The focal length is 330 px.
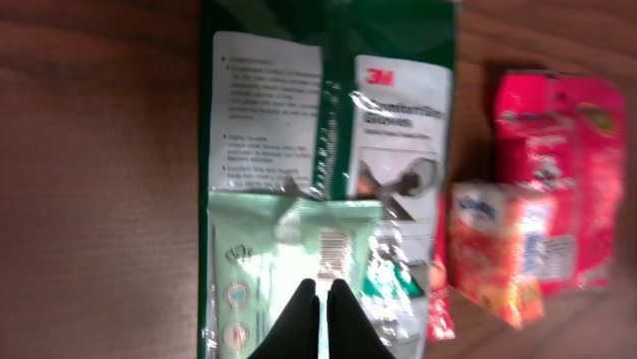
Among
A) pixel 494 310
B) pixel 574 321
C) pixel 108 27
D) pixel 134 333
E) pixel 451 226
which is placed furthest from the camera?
pixel 574 321

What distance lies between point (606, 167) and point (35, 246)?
32.2 centimetres

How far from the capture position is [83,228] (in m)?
0.148

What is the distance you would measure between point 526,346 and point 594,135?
0.176 meters

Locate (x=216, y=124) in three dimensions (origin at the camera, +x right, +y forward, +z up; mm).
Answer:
(-47, 152, 25)

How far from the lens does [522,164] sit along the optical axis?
0.198 meters

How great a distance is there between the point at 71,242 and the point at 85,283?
0.021 meters

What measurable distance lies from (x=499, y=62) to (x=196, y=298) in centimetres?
23.3

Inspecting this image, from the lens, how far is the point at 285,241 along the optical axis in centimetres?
15.2

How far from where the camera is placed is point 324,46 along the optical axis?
0.517 feet

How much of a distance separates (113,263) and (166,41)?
10.6 cm

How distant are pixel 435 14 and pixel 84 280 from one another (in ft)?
0.744

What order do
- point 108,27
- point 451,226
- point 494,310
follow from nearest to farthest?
point 108,27 < point 494,310 < point 451,226

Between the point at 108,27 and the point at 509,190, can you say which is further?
the point at 509,190

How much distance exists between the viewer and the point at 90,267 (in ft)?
0.496

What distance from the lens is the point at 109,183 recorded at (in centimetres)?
14.9

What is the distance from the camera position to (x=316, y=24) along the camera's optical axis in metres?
0.157

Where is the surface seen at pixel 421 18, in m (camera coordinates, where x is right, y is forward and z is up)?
(0.057, 0.178, 0.088)

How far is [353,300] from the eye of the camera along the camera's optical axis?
79 mm

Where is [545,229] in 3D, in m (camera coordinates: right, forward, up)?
(0.123, 0.174, -0.027)

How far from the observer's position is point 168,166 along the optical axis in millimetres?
156

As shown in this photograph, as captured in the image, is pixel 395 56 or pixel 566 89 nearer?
pixel 395 56

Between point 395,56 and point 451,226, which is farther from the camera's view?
point 451,226
